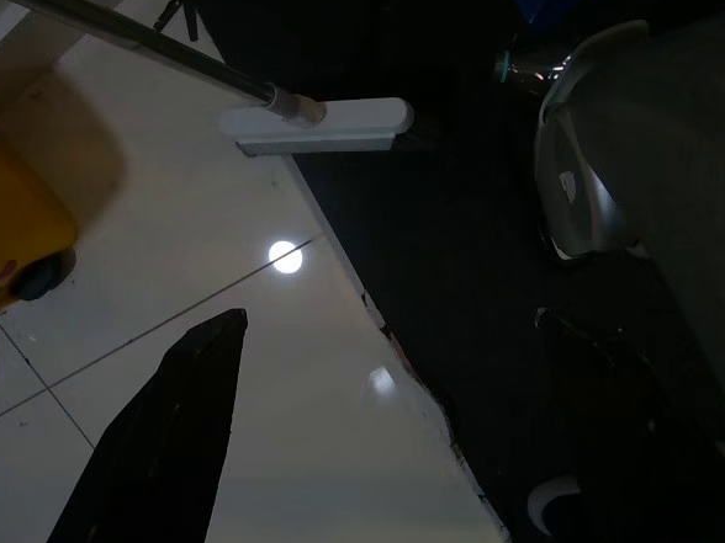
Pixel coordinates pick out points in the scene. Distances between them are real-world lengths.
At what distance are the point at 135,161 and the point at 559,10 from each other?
548mm

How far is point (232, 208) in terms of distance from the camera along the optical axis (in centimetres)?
66.5

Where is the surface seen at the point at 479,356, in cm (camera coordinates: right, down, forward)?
(15.0, 10.9, 64.2)

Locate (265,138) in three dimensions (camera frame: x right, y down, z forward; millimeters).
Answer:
(-107, -147, 558)

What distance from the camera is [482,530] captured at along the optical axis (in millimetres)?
699

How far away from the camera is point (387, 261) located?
640 mm

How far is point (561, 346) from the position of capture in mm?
100

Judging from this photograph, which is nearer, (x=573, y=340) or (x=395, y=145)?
(x=573, y=340)

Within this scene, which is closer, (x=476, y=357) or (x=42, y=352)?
(x=476, y=357)

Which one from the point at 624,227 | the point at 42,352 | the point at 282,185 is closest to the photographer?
the point at 624,227

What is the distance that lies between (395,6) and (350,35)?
0.195 feet

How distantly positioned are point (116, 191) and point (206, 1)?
0.908 ft

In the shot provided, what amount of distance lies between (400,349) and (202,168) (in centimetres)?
35.1

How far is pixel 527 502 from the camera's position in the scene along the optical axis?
2.228 ft

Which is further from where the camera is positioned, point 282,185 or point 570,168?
point 282,185

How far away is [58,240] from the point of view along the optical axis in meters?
0.691

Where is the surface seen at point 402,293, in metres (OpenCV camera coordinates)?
(0.052, 0.029, 0.644)

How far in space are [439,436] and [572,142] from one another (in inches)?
21.31

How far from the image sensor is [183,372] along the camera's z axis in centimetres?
8.2

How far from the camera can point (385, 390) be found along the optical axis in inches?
26.64

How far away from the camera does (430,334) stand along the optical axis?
64.8 cm

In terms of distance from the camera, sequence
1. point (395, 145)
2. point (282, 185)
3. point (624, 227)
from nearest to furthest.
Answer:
point (624, 227)
point (395, 145)
point (282, 185)

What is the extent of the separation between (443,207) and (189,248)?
1.139ft
